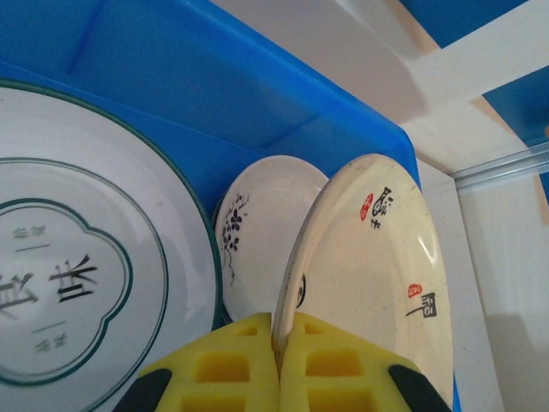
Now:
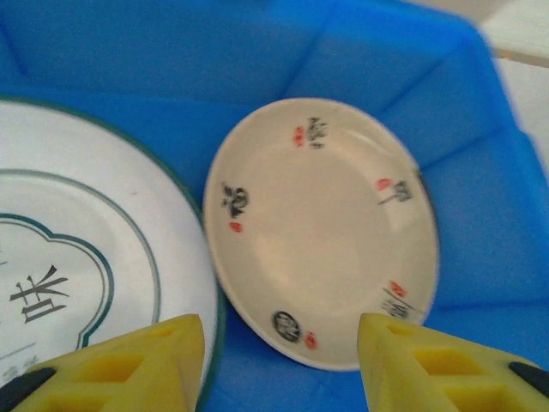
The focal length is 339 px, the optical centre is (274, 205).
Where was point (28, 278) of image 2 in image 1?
[66, 262]
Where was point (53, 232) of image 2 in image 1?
[90, 225]
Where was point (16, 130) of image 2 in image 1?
[75, 130]
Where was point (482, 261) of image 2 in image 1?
hidden
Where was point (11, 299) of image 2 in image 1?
[50, 279]
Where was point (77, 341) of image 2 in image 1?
[99, 324]
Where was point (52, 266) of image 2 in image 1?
[86, 255]
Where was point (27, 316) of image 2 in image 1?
[61, 296]
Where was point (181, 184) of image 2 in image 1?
[199, 205]
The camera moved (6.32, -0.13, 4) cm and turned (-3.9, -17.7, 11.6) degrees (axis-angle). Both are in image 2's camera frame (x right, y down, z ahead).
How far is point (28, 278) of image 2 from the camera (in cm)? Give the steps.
Same point in image 1: (66, 262)
Lens distortion: small
With the camera's turn undone = (66, 262) rotated by (3.9, 17.7, -11.6) degrees = (202, 259)
Parallax in x = 202 - 28 = 174 px
Pixels from centre = 202 - 274 = -72 px
Depth = (focal length × move right - pixels from centre × move ahead) / parallax = (339 × 6.32 - (-72) × 4) / 174 = (2142.48 - (-288)) / 174 = 2430.48 / 174 = 14.0 cm
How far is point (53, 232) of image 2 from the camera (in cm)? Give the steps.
Same point in image 1: (90, 225)
Lens distortion: small
With the camera's turn undone = (90, 225) rotated by (3.9, 17.7, -11.6) degrees = (214, 224)
Parallax in x = 214 - 53 = 161 px
Pixels from centre = 214 - 274 = -60 px
Depth = (focal length × move right - pixels from centre × move ahead) / parallax = (339 × 6.32 - (-60) × 4) / 161 = (2142.48 - (-240)) / 161 = 2382.48 / 161 = 14.8 cm
